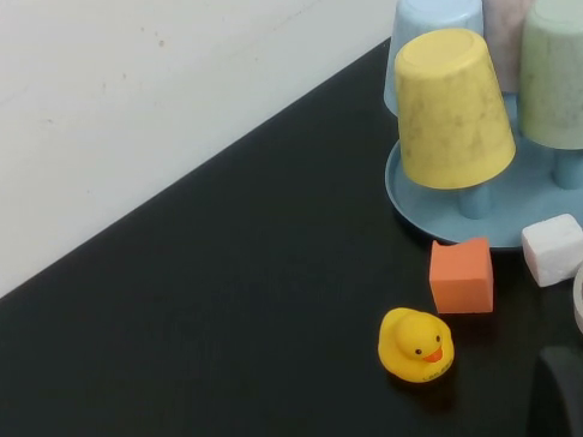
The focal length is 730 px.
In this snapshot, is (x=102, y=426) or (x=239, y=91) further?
(x=239, y=91)

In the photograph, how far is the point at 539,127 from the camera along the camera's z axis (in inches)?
20.33

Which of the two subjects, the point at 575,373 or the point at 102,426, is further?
the point at 102,426

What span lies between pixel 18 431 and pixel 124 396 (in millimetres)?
77

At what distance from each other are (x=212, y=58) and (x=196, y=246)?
0.191m

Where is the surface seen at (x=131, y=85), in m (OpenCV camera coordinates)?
(-0.144, -0.120, 0.663)

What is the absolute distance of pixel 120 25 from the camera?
633 millimetres

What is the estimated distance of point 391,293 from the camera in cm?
53.8

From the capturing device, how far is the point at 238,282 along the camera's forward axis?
588 millimetres

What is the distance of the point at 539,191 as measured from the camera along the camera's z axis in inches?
22.74

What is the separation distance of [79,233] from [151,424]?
0.825 feet

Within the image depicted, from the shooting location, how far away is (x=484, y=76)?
464 millimetres

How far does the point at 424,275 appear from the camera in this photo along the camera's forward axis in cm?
54.4

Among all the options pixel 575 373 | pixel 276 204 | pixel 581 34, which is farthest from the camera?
pixel 276 204

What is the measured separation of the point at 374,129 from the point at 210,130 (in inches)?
6.53

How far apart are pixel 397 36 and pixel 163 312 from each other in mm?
282

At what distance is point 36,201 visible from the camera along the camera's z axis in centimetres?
65.3

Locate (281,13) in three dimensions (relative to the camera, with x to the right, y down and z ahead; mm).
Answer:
(-10, -205, 730)

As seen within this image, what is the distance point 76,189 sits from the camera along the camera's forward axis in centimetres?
67.2

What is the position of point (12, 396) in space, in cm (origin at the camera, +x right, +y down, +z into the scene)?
(-20.7, 13.3, 55.4)

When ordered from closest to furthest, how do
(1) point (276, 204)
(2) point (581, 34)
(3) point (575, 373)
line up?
(3) point (575, 373) → (2) point (581, 34) → (1) point (276, 204)

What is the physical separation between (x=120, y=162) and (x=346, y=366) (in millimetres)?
315

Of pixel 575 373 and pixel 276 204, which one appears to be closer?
pixel 575 373
